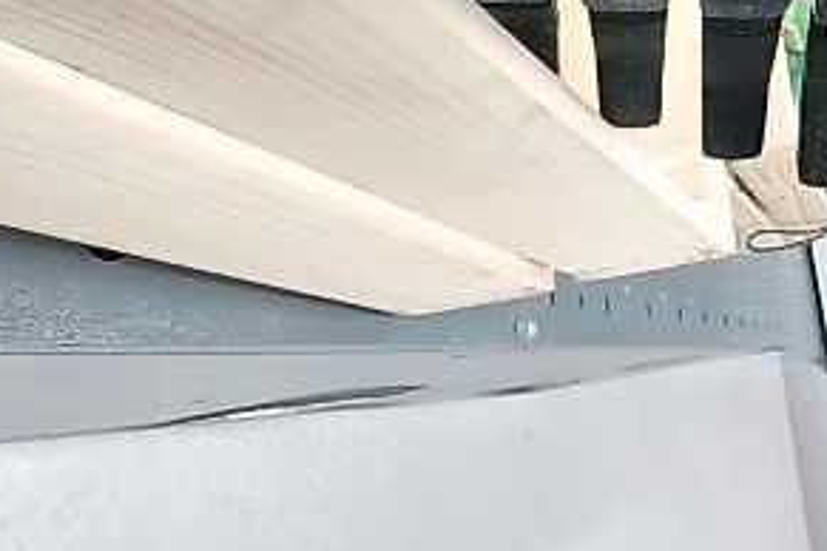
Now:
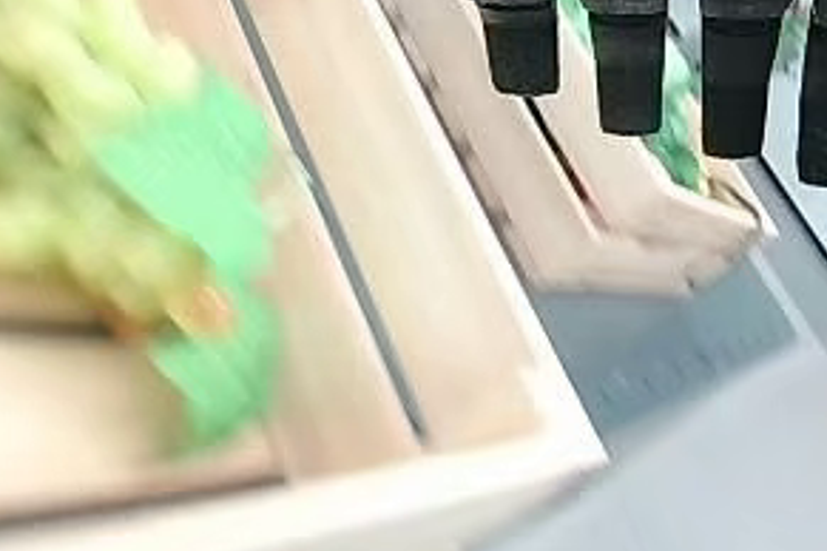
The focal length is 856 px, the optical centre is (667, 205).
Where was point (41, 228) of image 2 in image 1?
out of view
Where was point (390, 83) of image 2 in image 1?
out of view
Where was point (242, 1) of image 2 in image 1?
out of view
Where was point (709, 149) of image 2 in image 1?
on the gripper
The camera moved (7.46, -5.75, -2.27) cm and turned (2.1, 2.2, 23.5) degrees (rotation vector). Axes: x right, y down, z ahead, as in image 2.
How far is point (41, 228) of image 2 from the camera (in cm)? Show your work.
In image 1: out of view, so can't triangulate
Estimated depth ≈ 29.2 cm
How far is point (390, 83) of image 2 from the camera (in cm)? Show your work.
In image 1: out of view, so can't triangulate
Estimated depth ≈ 38.1 cm
